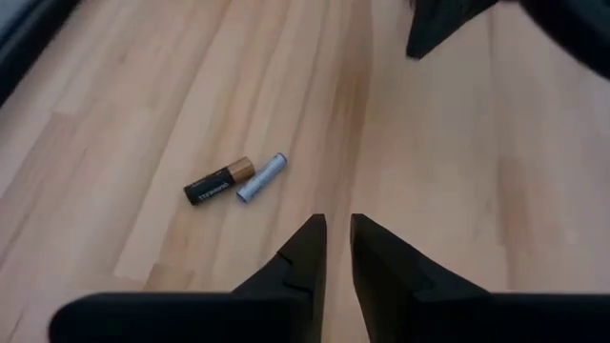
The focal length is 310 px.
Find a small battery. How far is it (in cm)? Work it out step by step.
Location: (259, 181)
Edge pixels: (240, 199), (284, 156)
Size in the image = sqrt((284 - 240)**2 + (199 - 156)**2) = 62 px
Physical size ~ 4.2 cm
Depth = focal length * physical size / size in the image = 310 * 4.2 / 62 = 21.0 cm
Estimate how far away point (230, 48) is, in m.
0.268
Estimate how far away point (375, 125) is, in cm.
24.6
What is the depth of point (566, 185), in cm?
23.6
